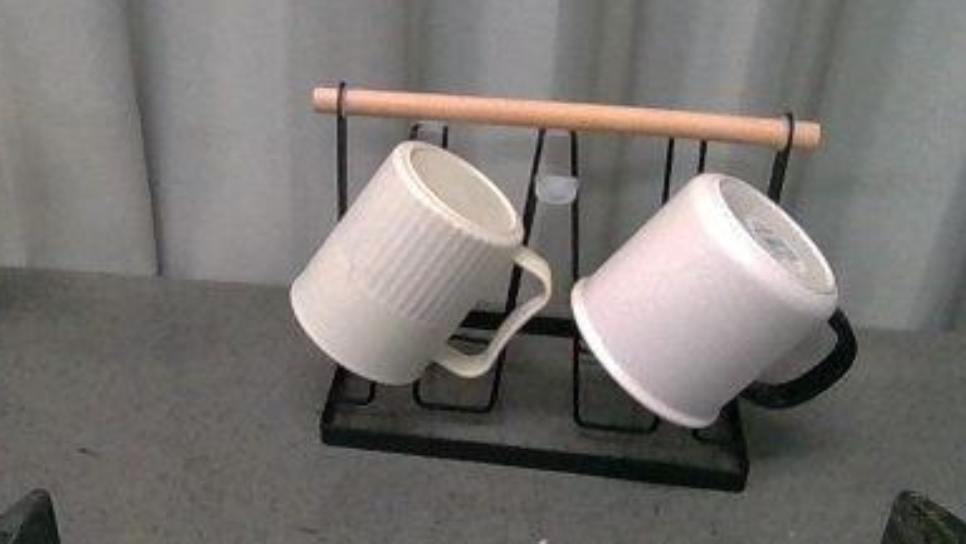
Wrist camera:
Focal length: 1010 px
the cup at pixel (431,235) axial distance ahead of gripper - 0.330 m
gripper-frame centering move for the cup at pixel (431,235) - 0.019 m to the right / 0.136 m down
